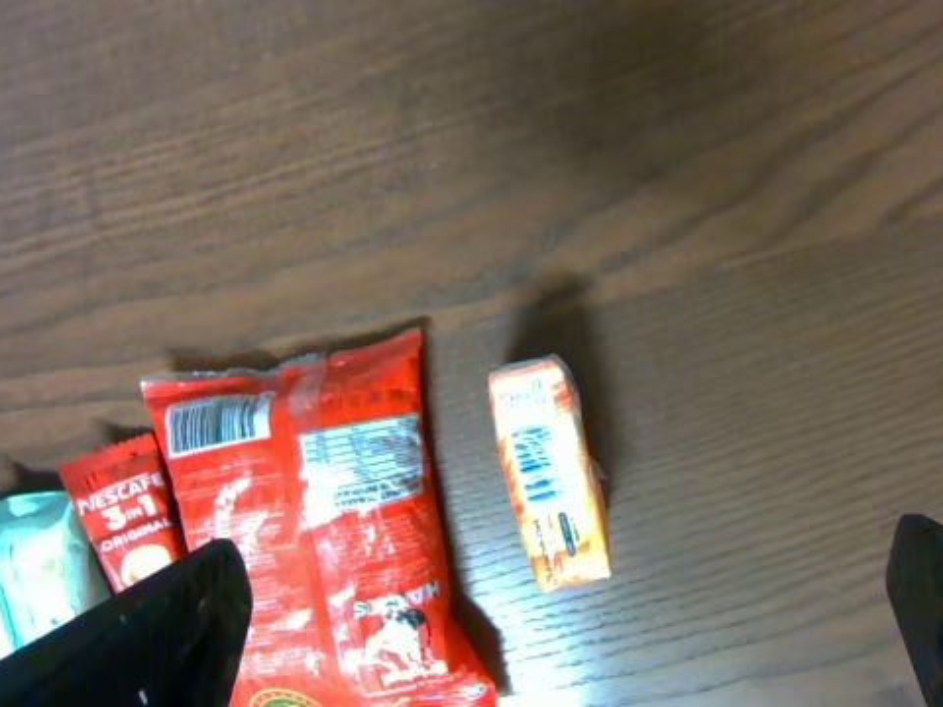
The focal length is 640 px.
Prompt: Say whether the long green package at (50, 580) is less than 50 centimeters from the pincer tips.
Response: yep

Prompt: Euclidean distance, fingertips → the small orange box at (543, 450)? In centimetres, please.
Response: around 11.3 centimeters

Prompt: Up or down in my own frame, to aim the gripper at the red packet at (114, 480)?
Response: down

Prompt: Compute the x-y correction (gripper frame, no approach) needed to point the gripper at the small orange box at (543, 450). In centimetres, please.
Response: 0.4 centimeters to the left; 4.5 centimeters down

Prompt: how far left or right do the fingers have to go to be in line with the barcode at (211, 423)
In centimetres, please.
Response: 12.8 centimeters to the left

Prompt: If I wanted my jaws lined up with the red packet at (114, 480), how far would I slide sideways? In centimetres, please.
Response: 17.3 centimeters to the left

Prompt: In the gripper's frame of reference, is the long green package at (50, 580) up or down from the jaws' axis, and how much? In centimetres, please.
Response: 10.9 centimeters down

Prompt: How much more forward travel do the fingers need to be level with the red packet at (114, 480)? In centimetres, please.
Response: around 13.3 centimeters

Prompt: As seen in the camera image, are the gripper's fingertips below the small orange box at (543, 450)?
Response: yep

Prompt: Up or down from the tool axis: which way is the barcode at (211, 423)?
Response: down

